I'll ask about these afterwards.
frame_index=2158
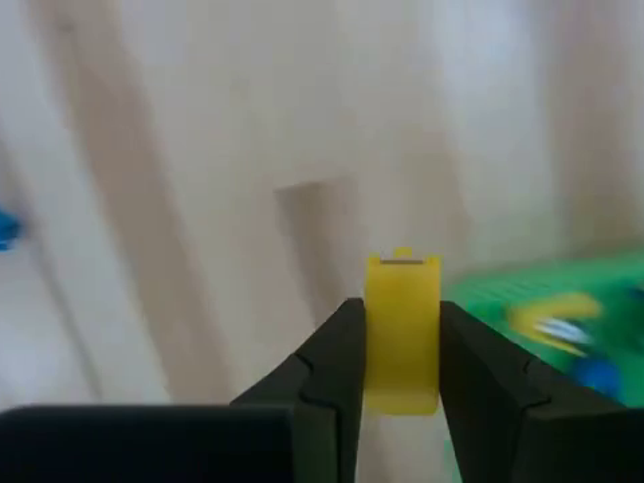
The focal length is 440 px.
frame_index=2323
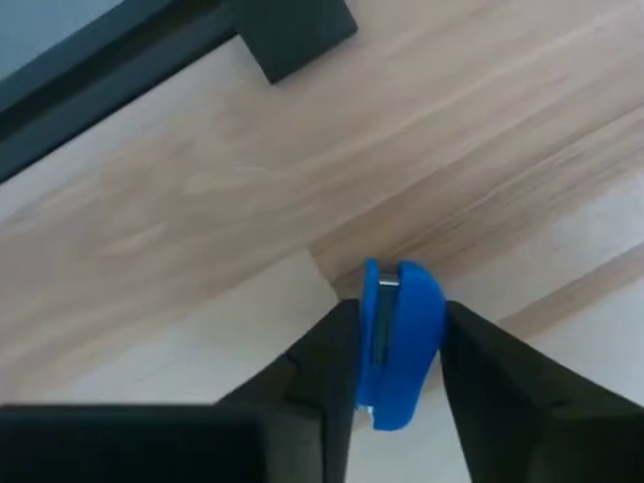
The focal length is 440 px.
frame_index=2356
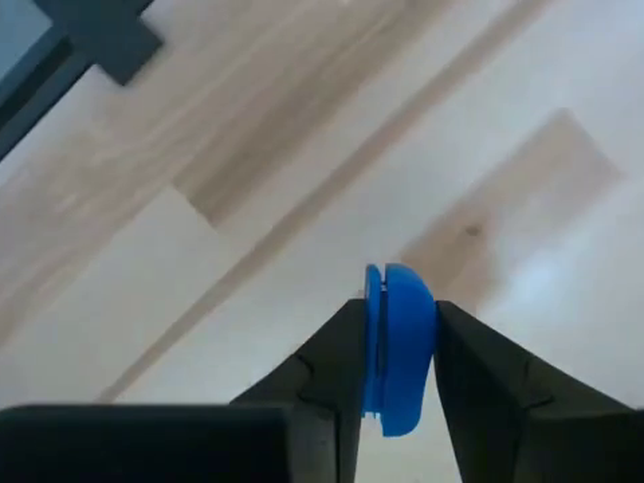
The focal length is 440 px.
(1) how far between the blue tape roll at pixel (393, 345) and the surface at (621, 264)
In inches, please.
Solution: 5.2 inches
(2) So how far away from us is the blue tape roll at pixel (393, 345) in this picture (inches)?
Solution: 3.6 inches
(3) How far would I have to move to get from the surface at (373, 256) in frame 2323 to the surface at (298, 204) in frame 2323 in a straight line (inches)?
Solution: 0.9 inches
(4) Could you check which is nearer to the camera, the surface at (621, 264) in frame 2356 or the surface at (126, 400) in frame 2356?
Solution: the surface at (621, 264) in frame 2356
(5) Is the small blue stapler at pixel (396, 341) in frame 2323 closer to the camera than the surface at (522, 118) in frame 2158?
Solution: yes
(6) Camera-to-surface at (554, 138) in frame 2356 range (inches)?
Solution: 6.5 inches
